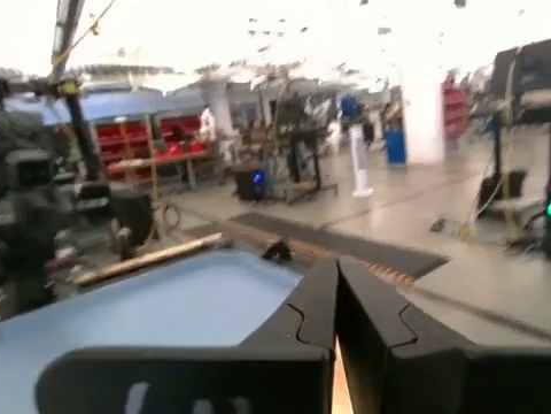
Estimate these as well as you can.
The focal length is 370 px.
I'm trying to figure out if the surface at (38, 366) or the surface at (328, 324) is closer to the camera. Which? The surface at (328, 324), by the look of it.
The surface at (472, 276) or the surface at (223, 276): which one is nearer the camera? Going with the surface at (223, 276).
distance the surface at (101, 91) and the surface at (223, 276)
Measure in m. Around 4.99 m.
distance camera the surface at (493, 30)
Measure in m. 4.71 m.
